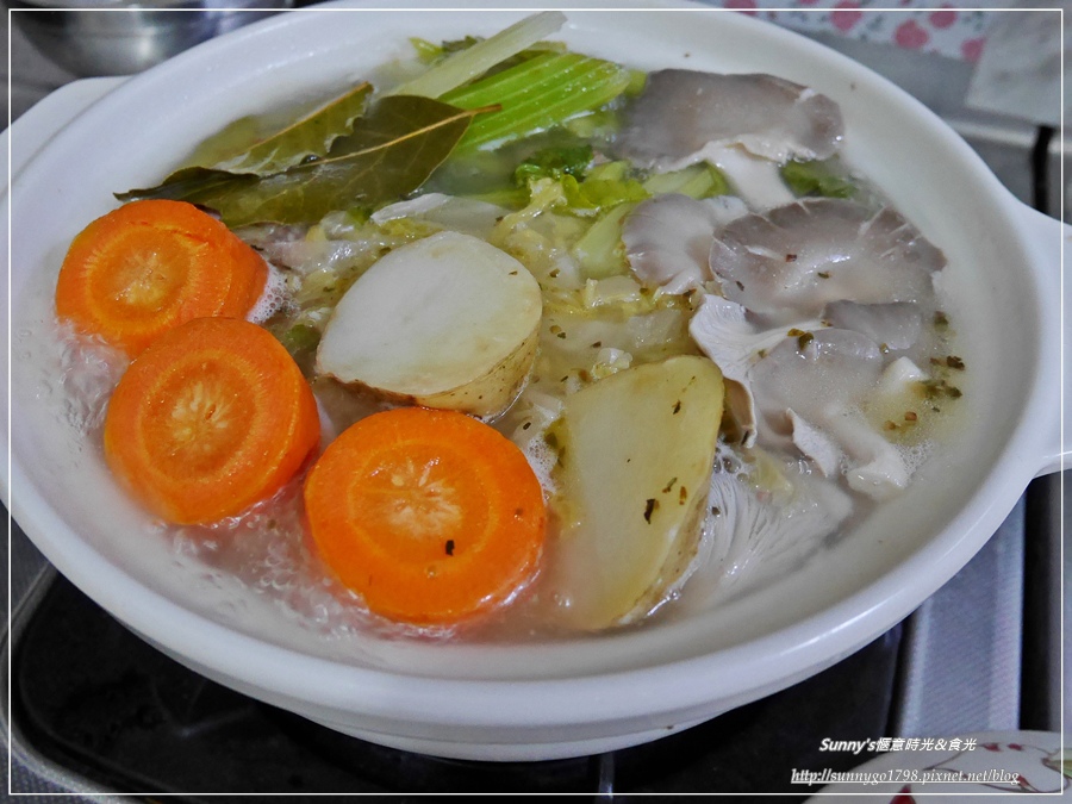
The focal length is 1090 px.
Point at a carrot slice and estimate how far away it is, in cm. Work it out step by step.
Pixel: (427, 515)
Opposite edges: (307, 477), (541, 550)
Size in pixels = √((541 - 307)² + (550 - 477)²) = 245 px
Physical size ≈ 4.8 cm
Depth = focal length × physical size / size in pixels = 1090 × 4.8 / 245 = 21.4 cm
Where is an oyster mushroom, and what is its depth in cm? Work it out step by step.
Pixel: (823, 259)
Opposite edges: (711, 261), (942, 256)
Size in pixels = √((942 - 711)² + (261 - 256)²) = 231 px
Physical size ≈ 5.7 cm
Depth = focal length × physical size / size in pixels = 1090 × 5.7 / 231 = 26.9 cm
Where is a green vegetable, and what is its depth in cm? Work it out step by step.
Pixel: (536, 95)
Opposite edges: (443, 100), (627, 72)
Size in pixels = √((627 - 443)² + (100 - 72)²) = 186 px
Physical size ≈ 5.3 cm
Depth = focal length × physical size / size in pixels = 1090 × 5.3 / 186 = 31.1 cm
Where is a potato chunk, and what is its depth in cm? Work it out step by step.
Pixel: (633, 487)
Opposite edges: (590, 628), (671, 359)
Size in pixels = √((671 - 590)² + (628 - 359)²) = 281 px
Physical size ≈ 5.7 cm
Depth = focal length × physical size / size in pixels = 1090 × 5.7 / 281 = 22.1 cm
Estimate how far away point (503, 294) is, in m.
0.244
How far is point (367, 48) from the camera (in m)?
0.335
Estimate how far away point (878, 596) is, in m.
0.203
